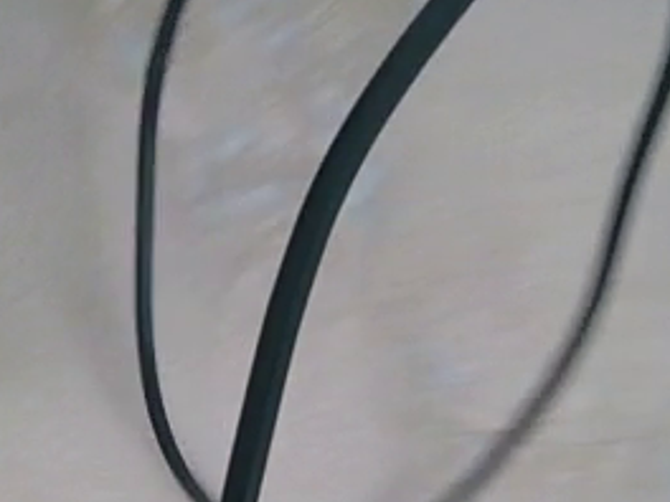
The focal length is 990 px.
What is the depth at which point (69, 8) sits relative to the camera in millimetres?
194

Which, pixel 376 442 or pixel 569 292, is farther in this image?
pixel 569 292

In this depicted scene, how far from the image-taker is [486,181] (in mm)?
230

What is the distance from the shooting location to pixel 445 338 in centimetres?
22.1

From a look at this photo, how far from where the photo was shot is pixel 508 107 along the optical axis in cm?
23.4

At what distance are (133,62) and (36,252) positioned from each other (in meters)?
0.043

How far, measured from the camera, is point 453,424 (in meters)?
0.219

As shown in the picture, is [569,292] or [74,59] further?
[569,292]

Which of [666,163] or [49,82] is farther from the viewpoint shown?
[666,163]

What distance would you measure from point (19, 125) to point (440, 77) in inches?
3.65

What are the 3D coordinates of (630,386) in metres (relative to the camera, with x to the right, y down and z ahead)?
(0.068, 0.032, 0.240)

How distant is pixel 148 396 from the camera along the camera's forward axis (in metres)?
0.191

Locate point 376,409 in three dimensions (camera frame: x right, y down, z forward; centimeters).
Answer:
(0.9, 3.4, 21.2)

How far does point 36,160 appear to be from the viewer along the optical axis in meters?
0.188

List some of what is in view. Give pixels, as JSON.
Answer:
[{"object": "black cable", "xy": [288, 313]}]

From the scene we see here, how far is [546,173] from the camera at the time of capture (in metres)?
0.237

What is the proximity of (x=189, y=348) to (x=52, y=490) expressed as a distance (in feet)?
0.128

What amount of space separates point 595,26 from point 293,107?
80 mm
